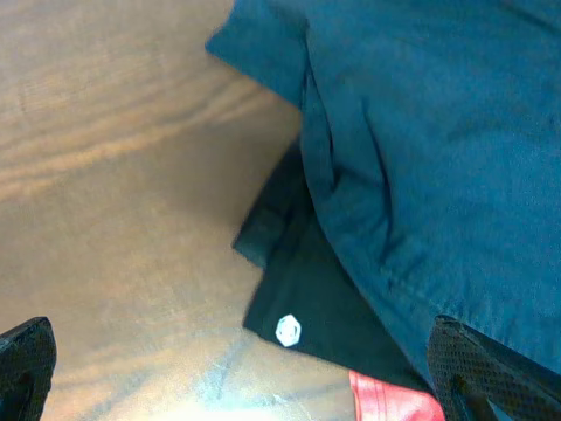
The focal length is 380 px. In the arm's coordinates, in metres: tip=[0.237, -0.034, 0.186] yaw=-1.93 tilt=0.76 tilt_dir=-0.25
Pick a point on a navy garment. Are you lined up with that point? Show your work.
Navy garment: at (450, 92)
Going straight down, the gripper lands at: (267, 342)
Error right in the picture ≈ 0.141 m
Error up in the picture ≈ 0.178 m
Picture right, in the arm's axes = (cos(yaw), sin(yaw)) = (cos(-1.93), sin(-1.93)) = (-0.352, -0.936)
Picture up, in the arm's axes = (-sin(yaw), cos(yaw)) = (0.936, -0.352)
Move = error right * picture right + error up * picture up = 0.141 * (-0.352, -0.936) + 0.178 * (0.936, -0.352) = (0.117, -0.195) m
New position = tip + move = (0.237, -0.034) + (0.117, -0.195) = (0.354, -0.229) m
Length of the move = sqrt(0.117^2 + (-0.195)^2) = 0.227 m
Lined up (within 0.02 m)? 0.227 >= 0.02, so no
